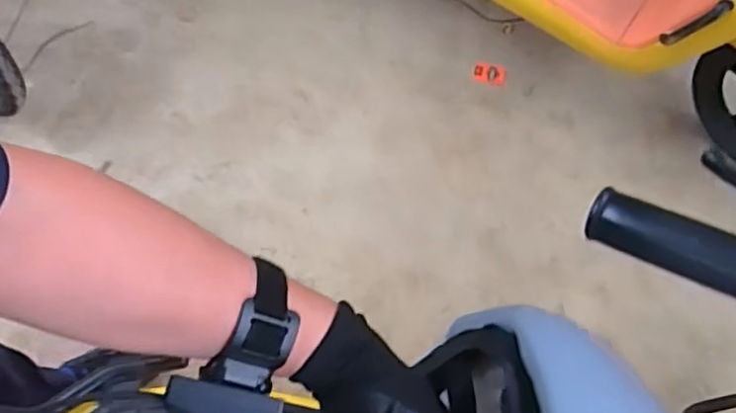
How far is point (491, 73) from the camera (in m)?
1.54
